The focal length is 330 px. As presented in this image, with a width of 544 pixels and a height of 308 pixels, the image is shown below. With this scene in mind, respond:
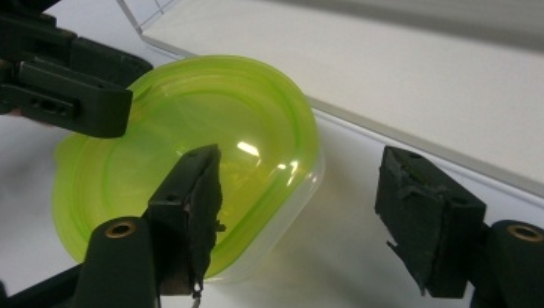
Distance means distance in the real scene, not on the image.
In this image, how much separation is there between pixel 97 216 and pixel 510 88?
0.198 meters

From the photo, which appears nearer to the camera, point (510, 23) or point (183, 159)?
point (183, 159)

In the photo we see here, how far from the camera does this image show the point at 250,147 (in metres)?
0.117

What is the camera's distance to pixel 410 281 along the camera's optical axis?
0.451 ft

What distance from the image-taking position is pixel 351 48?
21.0 cm

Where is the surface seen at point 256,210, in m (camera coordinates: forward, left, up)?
(0.095, 0.005, -0.016)

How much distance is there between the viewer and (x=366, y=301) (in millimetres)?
137

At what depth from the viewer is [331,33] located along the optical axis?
0.735ft

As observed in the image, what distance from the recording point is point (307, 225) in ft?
0.532

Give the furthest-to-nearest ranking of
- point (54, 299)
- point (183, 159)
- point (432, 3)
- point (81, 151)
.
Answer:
point (432, 3) > point (81, 151) > point (183, 159) > point (54, 299)

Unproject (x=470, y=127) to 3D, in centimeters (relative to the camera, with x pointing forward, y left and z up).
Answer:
(15.8, -9.6, 1.3)

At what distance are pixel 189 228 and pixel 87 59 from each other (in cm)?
13.8

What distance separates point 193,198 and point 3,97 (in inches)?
3.58

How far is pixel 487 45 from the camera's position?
7.31 inches

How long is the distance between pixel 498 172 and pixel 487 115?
0.031 m

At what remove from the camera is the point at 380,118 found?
17.3 cm

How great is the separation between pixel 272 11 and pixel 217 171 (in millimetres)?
199

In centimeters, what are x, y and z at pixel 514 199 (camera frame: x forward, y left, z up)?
(14.8, -11.0, -2.1)

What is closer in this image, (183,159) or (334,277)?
(183,159)

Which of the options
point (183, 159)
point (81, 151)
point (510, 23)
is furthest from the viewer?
point (510, 23)

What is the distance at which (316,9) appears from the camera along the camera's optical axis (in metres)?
0.244

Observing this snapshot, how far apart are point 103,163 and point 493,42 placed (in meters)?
0.213

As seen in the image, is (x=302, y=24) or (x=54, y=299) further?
(x=302, y=24)
